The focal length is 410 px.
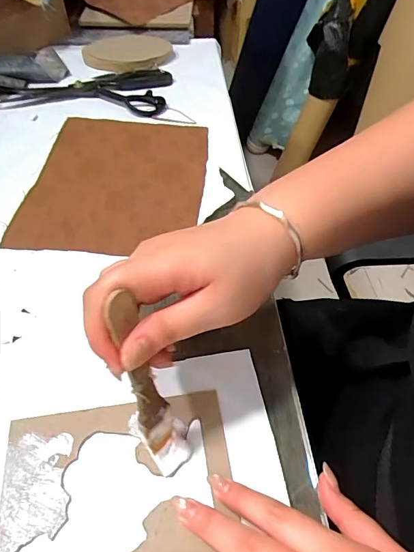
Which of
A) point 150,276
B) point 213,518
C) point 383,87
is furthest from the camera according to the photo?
point 383,87

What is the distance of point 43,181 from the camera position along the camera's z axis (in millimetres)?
468

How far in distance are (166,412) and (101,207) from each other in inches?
9.21

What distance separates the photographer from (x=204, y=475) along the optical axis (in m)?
0.279

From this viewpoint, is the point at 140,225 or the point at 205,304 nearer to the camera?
the point at 205,304

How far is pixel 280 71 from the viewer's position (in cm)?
138.1

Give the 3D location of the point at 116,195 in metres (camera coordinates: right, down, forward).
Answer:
(-0.094, -0.084, 0.431)

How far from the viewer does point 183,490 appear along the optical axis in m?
0.273

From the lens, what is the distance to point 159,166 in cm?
48.1

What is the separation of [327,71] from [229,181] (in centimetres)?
94.1

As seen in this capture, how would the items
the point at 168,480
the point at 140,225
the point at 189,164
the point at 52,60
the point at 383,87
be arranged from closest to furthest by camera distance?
the point at 168,480
the point at 140,225
the point at 189,164
the point at 52,60
the point at 383,87

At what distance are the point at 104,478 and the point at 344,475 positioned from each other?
8.14 inches

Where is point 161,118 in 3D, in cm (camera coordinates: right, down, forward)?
(-6.2, -21.4, 56.1)

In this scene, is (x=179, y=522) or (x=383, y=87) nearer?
(x=179, y=522)

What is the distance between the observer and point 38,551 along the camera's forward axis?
0.251 meters

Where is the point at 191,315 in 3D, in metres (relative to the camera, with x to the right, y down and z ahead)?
(-0.009, 0.022, 0.235)

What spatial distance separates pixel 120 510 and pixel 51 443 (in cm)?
6.7

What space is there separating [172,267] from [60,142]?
36.9cm

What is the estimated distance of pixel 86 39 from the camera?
71.8 centimetres

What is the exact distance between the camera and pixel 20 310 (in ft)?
1.181

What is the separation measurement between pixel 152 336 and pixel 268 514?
12.4 centimetres

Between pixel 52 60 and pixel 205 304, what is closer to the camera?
pixel 205 304

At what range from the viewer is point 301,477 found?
0.285m
